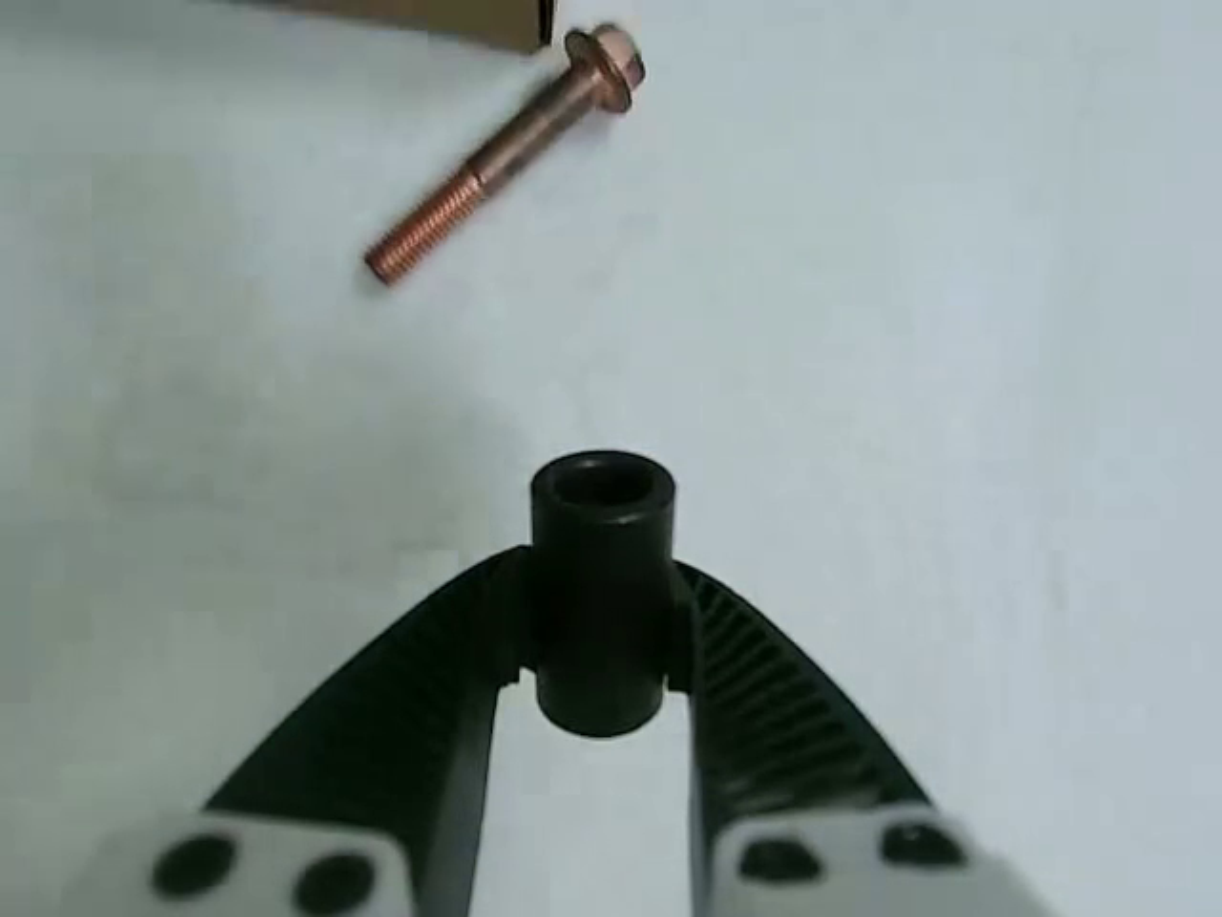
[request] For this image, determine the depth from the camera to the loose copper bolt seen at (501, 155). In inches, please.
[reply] 7.4 inches
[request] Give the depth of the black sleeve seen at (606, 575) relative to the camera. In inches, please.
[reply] 4.5 inches
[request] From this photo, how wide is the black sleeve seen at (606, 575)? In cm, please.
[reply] 2.2 centimeters
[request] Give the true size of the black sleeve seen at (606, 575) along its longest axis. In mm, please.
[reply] 42 millimeters
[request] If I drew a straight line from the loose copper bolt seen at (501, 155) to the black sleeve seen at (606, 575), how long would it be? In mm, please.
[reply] 113 millimeters
